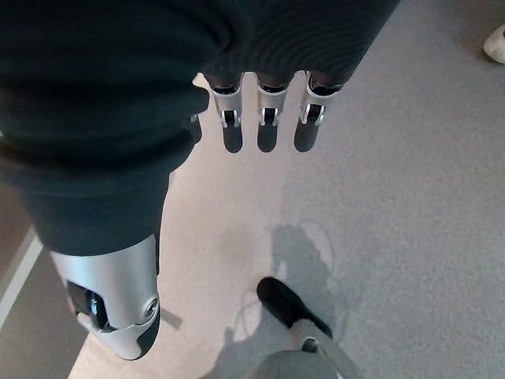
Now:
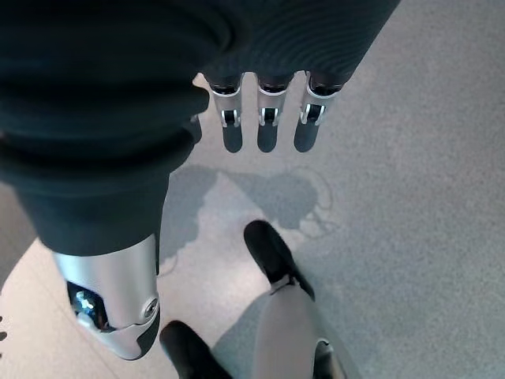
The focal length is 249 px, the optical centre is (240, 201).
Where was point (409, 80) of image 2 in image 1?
[333, 141]
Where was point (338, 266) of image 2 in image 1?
[340, 296]
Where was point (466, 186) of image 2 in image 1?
[405, 201]
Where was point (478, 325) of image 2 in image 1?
[466, 306]
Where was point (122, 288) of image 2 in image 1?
moved
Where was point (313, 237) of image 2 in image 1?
[312, 278]
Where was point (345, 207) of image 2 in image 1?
[326, 245]
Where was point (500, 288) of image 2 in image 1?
[467, 269]
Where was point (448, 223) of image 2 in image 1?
[405, 232]
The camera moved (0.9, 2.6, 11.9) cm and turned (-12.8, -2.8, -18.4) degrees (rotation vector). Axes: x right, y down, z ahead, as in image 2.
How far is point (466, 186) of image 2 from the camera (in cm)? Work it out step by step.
Same point in image 1: (405, 201)
Lens distortion: small
Corrected for the turn = (405, 201) rotated by (12.8, 2.8, 18.4) degrees = (423, 201)
Parallax in x = 423 - 466 = -43 px
Pixels from centre = 423 - 240 = 183 px
Depth = (focal length × move right - pixels from centre × move ahead) / parallax = (249 × 0.9 - 183 × 11.9) / (-43) = (224.1 - 2177.7) / (-43) = -1953.6 / (-43) = 45.4 cm
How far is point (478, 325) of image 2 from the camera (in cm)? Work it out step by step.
Same point in image 1: (466, 306)
Lens distortion: small
Corrected for the turn = (466, 306) rotated by (12.8, 2.8, 18.4) degrees = (431, 311)
Parallax in x = 431 - 478 = -47 px
Pixels from centre = 431 - 240 = 191 px
Depth = (focal length × move right - pixels from centre × move ahead) / parallax = (249 × 0.9 - 191 × 11.9) / (-47) = (224.1 - 2272.9) / (-47) = -2048.8 / (-47) = 43.6 cm
